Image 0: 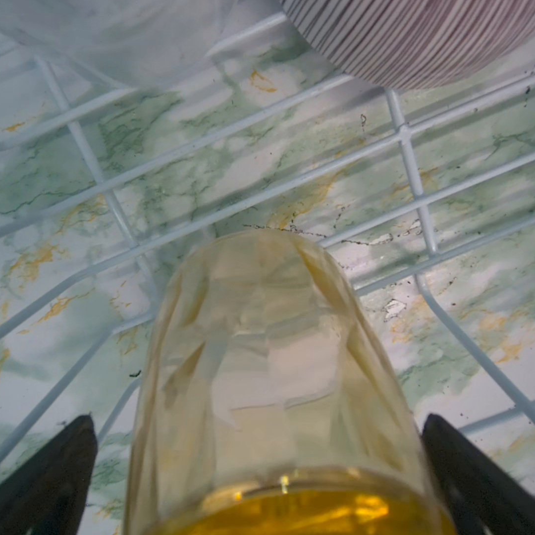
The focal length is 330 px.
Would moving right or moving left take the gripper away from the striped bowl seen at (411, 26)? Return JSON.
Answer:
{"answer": "left"}
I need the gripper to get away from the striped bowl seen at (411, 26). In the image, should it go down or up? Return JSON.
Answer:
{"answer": "down"}
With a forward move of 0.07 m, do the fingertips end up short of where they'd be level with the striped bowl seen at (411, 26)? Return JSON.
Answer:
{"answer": false}
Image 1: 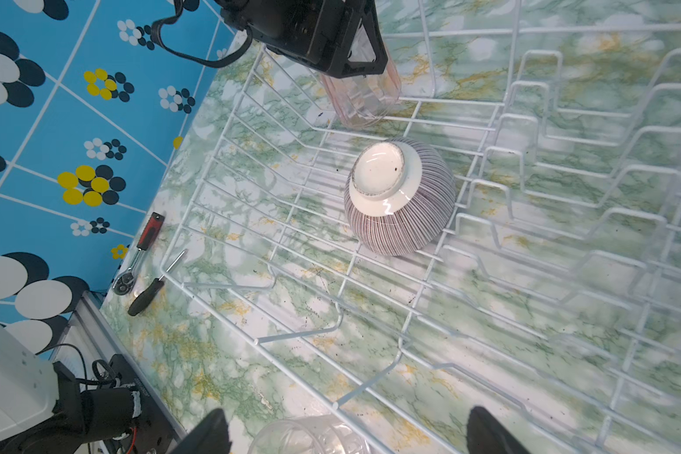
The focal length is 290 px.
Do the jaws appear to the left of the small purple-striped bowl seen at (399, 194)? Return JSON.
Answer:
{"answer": true}
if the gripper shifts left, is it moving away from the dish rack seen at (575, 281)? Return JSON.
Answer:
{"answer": true}
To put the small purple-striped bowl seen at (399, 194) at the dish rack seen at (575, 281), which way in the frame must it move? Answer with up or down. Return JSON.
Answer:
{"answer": "down"}
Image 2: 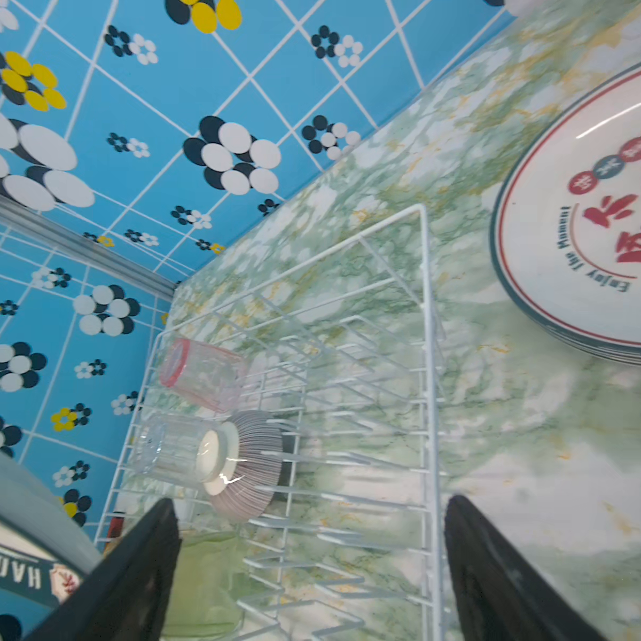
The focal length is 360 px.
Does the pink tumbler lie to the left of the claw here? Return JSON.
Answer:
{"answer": true}
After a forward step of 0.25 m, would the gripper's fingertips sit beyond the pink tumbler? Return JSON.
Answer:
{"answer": false}
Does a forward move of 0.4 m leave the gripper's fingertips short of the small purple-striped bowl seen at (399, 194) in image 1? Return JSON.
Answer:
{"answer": false}
